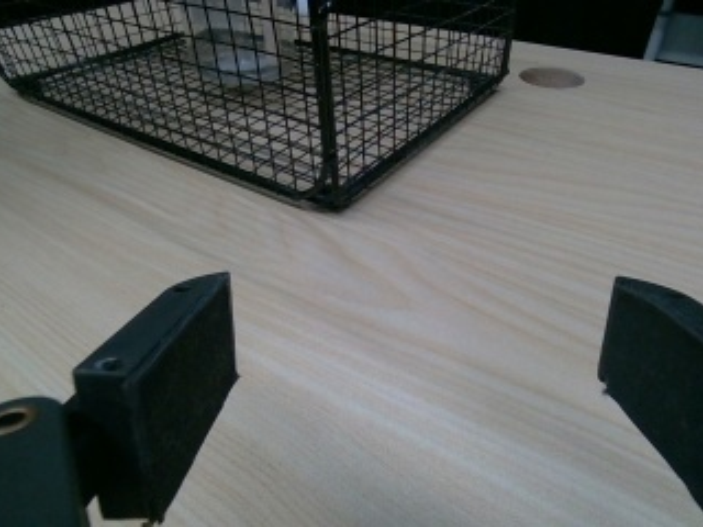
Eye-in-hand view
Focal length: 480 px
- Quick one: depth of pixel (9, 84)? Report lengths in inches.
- about 15.0 inches
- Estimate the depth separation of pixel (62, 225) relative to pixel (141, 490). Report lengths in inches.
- about 6.9 inches
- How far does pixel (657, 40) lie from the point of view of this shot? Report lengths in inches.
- about 60.7 inches
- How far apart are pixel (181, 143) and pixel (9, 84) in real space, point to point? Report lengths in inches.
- about 7.5 inches
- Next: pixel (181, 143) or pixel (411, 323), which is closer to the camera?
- pixel (411, 323)
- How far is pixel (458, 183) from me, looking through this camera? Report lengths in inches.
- about 9.9 inches
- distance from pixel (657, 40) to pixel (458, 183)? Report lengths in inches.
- about 69.4 inches
